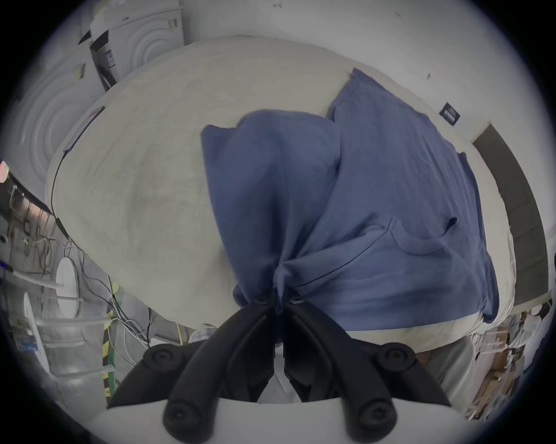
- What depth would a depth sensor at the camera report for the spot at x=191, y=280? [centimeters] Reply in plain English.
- Estimated at 11.5 cm.
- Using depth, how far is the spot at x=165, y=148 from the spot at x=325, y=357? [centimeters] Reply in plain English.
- I get 22.9 cm.
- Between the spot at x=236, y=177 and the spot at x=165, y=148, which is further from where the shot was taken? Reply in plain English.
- The spot at x=165, y=148, I'd say.
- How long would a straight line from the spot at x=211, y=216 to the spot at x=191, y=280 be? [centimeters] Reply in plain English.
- Roughly 5.6 cm.
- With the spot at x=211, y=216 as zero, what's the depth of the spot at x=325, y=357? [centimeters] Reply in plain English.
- Estimated -8.4 cm.
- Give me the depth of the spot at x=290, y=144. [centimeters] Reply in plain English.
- About 13.3 cm.
